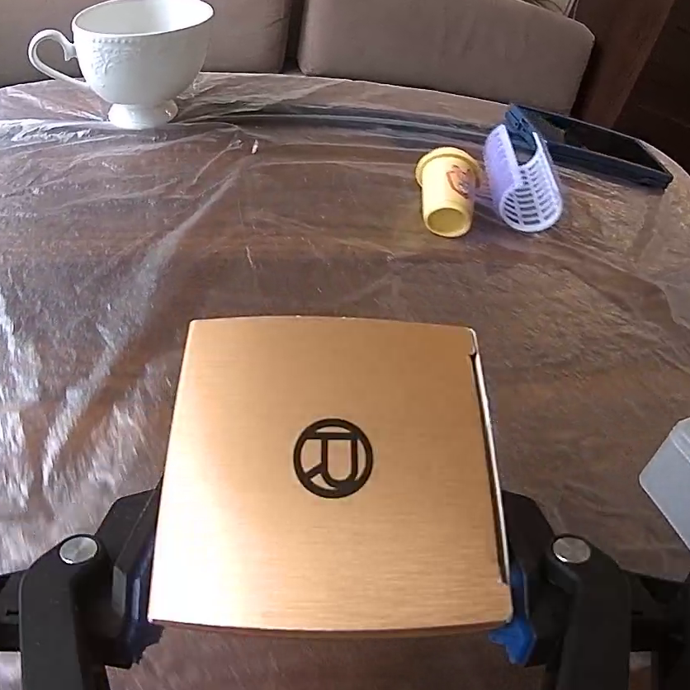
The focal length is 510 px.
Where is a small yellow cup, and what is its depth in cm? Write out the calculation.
Location: (448, 191)
Edge pixels: (417, 185), (475, 198)
Span in pixels = √((475 - 417)² + (198 - 185)²) = 59 px
Actual span ≈ 3.1 cm
Depth = focal length × actual span / span in pixels = 510 × 3.1 / 59 = 26.8 cm
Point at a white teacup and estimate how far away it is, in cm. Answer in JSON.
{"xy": [133, 54], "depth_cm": 22.3}
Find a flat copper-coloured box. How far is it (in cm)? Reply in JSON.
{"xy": [335, 471], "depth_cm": 8.1}
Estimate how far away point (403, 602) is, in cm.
6.9
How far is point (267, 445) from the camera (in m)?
0.084
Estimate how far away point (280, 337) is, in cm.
9.6
